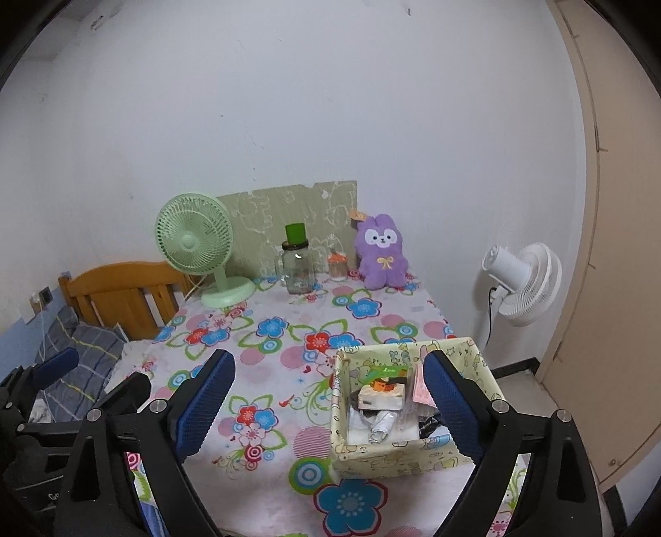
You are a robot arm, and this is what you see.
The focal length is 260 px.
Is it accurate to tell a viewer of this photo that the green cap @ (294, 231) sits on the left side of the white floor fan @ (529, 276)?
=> yes
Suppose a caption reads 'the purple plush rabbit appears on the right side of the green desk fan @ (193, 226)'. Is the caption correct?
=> yes
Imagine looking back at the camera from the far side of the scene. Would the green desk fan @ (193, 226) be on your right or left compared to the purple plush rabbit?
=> right
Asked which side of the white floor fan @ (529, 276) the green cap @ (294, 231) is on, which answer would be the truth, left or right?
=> left
